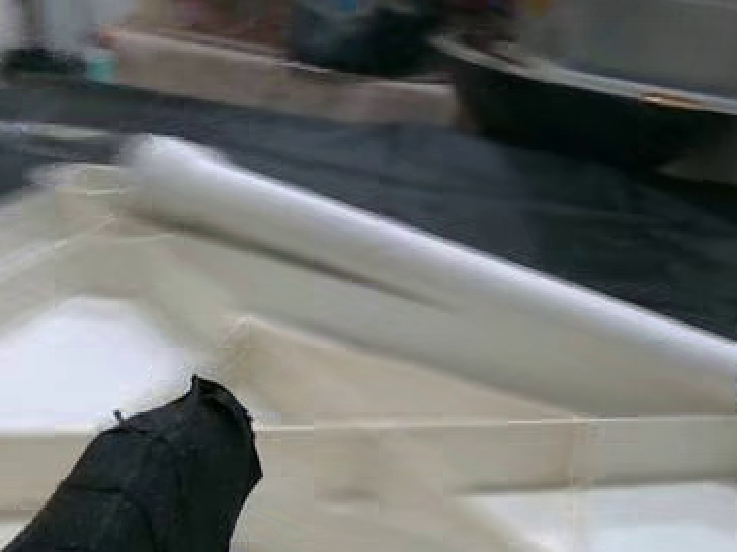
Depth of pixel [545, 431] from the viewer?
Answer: I'd say 34.6 cm.
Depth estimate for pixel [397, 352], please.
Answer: Approximately 44.9 cm.
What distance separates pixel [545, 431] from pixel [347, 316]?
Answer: Around 15.0 cm, point to point.
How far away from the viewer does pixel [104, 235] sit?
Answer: Estimated at 49.4 cm.
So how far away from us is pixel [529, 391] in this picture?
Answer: Around 42.3 cm.
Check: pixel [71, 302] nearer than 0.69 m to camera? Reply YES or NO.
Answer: YES
